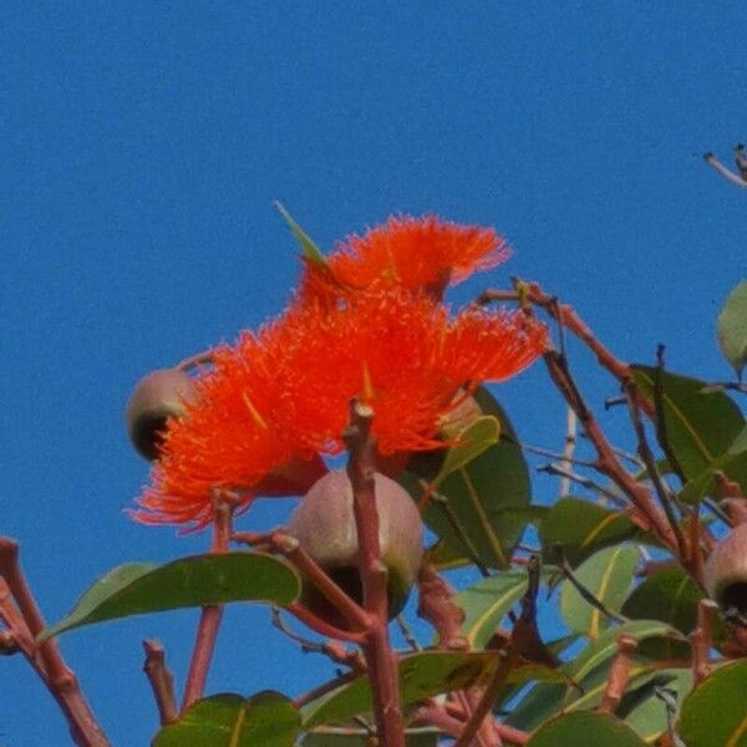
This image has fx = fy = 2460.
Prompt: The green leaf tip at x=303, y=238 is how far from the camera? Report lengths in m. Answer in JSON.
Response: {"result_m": 0.650}

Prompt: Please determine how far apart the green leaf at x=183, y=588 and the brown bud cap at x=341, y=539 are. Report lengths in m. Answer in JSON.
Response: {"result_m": 0.052}

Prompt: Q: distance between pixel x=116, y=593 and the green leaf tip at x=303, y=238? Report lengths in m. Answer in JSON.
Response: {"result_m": 0.206}

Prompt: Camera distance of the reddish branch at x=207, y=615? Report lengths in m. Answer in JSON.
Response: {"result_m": 0.479}

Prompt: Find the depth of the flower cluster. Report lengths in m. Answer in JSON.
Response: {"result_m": 0.543}

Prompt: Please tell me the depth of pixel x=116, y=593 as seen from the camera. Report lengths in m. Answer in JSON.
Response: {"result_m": 0.461}

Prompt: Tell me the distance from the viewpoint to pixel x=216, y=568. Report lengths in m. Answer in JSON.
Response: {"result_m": 0.471}

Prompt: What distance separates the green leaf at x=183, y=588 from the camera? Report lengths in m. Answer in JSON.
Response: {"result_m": 0.471}

